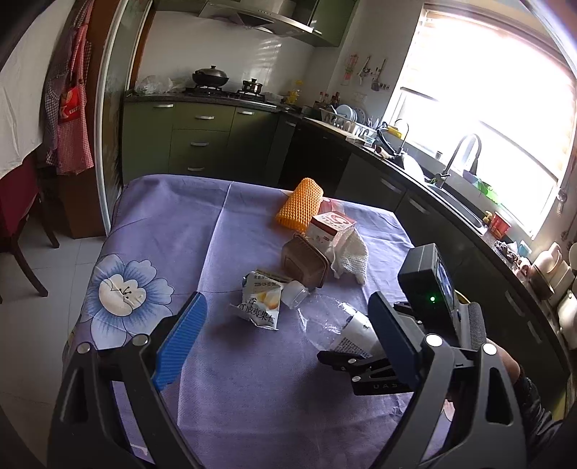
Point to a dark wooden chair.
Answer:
(29, 267)

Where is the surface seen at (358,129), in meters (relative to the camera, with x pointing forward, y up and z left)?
(1.379, 0.754, -0.505)

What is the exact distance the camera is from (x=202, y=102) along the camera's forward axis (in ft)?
4.372

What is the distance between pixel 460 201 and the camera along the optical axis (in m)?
1.062

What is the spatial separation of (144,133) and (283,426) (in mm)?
1777

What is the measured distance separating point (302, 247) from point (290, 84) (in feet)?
7.747

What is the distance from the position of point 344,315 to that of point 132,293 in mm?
280

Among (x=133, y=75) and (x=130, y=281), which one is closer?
(x=130, y=281)

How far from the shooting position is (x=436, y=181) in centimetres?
107.4

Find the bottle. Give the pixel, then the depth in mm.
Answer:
[346,325], 216 mm

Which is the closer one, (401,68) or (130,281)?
(130,281)

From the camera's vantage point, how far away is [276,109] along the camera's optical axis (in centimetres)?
163.5

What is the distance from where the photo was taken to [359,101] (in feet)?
5.283

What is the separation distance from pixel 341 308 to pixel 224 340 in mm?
168

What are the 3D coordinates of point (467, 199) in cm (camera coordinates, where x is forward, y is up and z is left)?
(103.9, 23.1, -114.1)

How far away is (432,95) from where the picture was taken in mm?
1133

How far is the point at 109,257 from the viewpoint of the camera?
234 mm

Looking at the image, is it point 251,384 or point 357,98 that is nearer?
point 251,384

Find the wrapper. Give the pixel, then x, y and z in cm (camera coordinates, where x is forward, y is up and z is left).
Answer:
(261, 303), at (23.2, -7.3, 2.7)

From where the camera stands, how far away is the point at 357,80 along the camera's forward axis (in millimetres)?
1572
